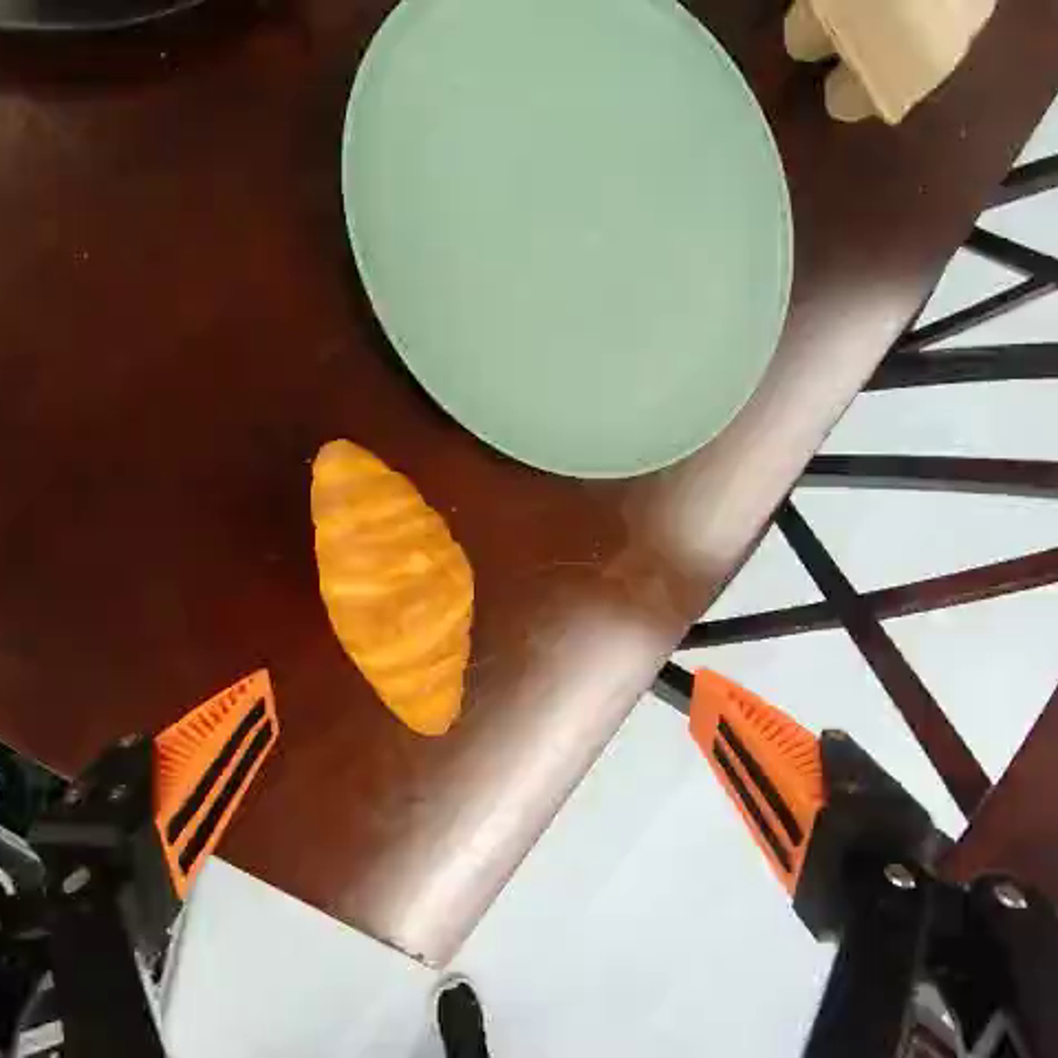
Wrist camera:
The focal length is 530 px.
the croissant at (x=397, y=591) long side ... 13 centimeters
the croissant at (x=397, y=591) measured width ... 7 centimeters
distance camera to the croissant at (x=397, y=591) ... 22 centimeters
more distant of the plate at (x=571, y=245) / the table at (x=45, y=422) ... the plate
